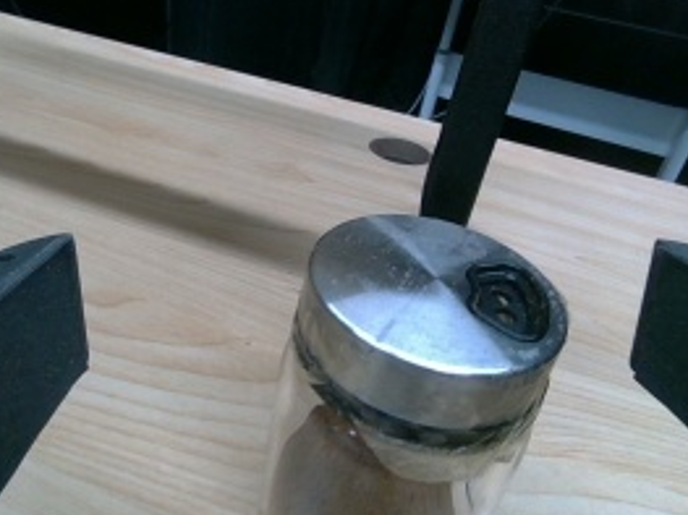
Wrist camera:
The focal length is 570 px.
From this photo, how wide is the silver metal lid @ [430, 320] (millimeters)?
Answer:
Probably around 49 mm.
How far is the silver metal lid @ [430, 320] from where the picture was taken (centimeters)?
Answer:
10.9 cm from the camera.
